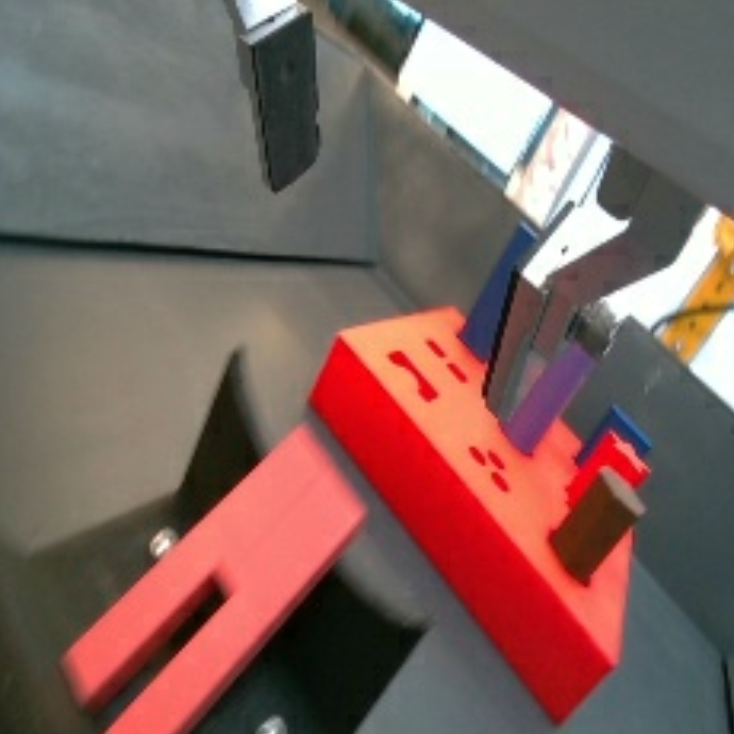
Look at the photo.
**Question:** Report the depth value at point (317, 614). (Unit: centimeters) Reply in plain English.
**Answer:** Point (317, 614) is at a depth of 20.7 cm.

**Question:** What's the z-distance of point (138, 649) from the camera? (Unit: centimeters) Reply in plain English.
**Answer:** Measured from the camera, point (138, 649) is 16.8 cm away.

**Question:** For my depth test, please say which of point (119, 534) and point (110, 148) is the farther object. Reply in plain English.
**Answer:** Between point (110, 148) and point (119, 534), the one that lies farther from the camera is point (110, 148).

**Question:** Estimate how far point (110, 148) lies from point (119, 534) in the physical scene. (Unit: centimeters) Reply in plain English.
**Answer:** Straight-line distance, point (119, 534) to point (110, 148): 23.1 cm.

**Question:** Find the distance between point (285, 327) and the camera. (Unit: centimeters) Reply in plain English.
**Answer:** Point (285, 327) lies at roughly 42.4 cm from the camera.

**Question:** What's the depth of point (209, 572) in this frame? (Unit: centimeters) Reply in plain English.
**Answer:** Seen from the camera, point (209, 572) lies at a depth of 17.9 cm.

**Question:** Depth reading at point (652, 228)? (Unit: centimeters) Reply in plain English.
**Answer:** From the lens, point (652, 228) is about 8.7 cm away.

